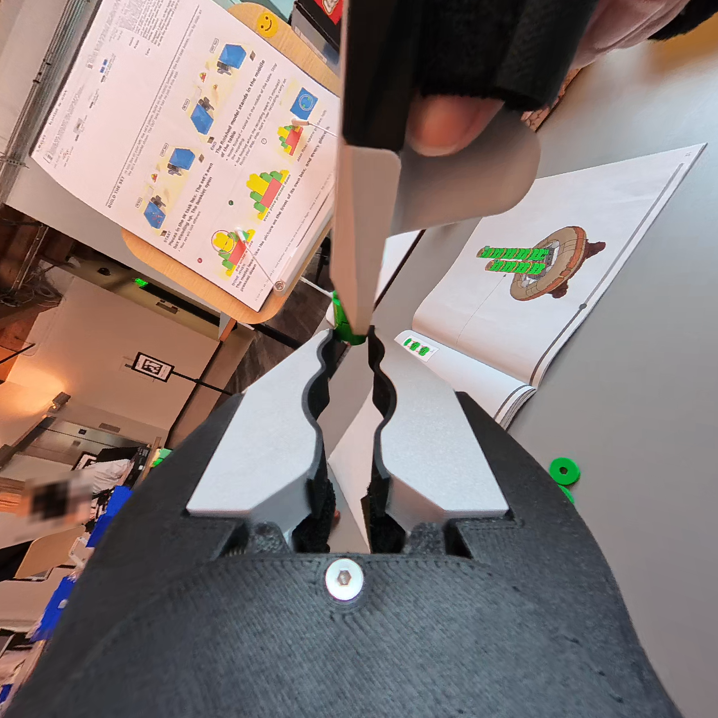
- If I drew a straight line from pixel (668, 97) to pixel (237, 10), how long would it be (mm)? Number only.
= 452
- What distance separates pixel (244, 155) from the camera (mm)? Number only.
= 398
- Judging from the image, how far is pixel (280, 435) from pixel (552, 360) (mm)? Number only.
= 220
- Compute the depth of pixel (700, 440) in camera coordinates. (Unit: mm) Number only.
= 155
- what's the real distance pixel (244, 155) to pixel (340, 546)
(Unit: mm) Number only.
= 472
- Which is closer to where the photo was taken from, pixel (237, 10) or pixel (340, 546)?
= pixel (340, 546)
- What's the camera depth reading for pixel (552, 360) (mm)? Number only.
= 231
